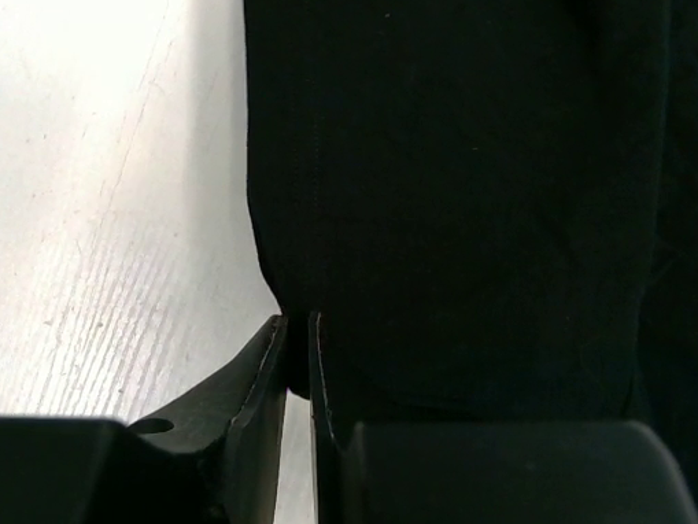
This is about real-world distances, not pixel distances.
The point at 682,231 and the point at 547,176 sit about 2.4 inches from each other.
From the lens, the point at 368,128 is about 7.9 inches away.
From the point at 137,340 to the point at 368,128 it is 4.5 inches.
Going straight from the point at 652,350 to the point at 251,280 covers 6.0 inches.
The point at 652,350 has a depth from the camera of 8.1 inches.
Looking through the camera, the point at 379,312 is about 7.5 inches away.
